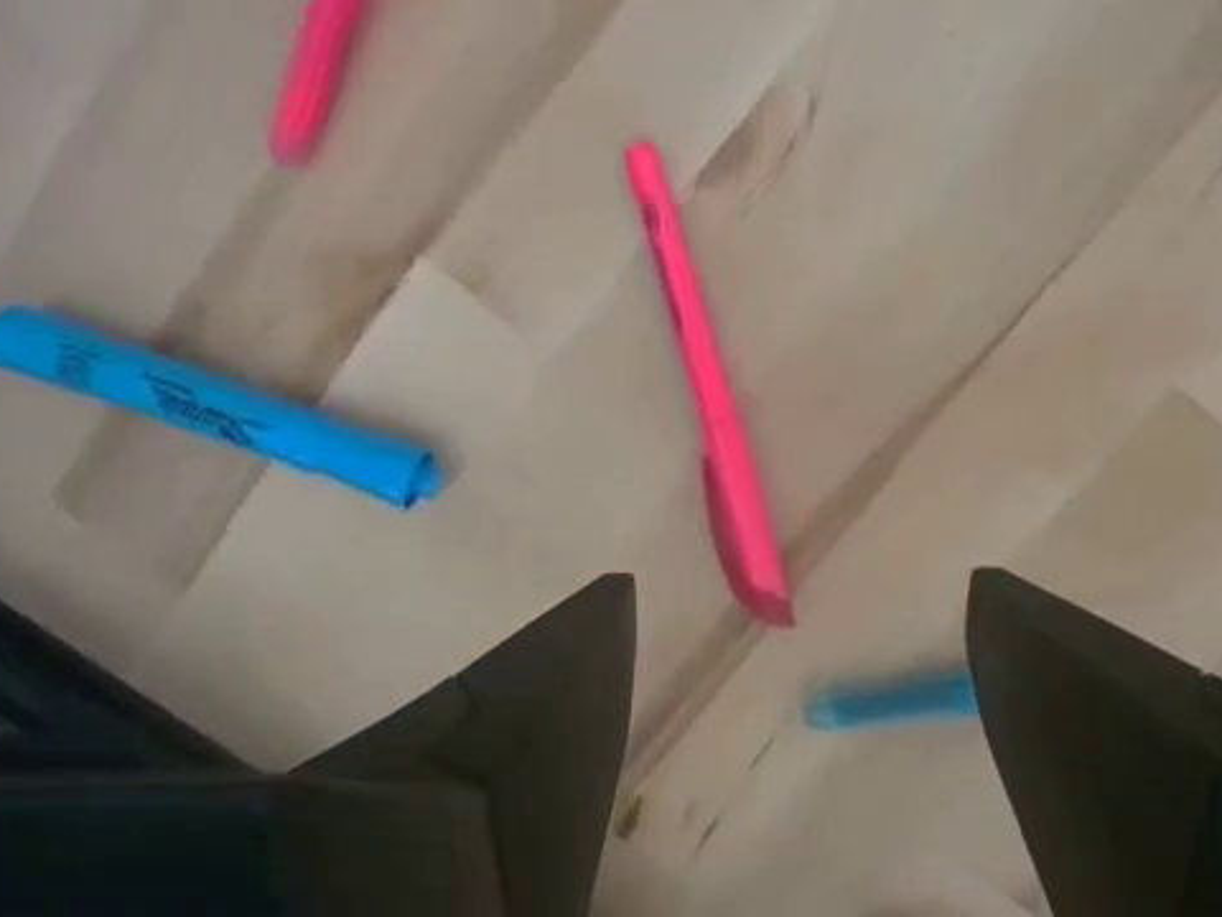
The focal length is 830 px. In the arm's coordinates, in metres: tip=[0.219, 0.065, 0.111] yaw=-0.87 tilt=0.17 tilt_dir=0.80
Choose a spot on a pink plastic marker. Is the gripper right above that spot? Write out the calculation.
Pink plastic marker: pixel (739, 518)
Where the gripper would land: (772, 445)
Gap right in the image ≈ -0.010 m
Gap up in the image ≈ -0.019 m
Image right, in the arm's axes = (cos(yaw), sin(yaw)) = (cos(-0.87), sin(-0.87)) = (0.645, -0.764)
Image up, in the arm's axes = (-sin(yaw), cos(yaw)) = (0.764, 0.645)
Move = gap right × image right + gap up × image up = -0.010 × (0.645, -0.764) + (-0.019) × (0.764, 0.645) = (-0.021, -0.005) m
Goal = tip + move = (0.219, 0.065) + (-0.021, -0.005) = (0.198, 0.060) m
Length of the move = √((-0.021)² + (-0.005)²) = 0.022 m
Lined up (within 0.02 m)? 0.022 ≥ 0.02, so no
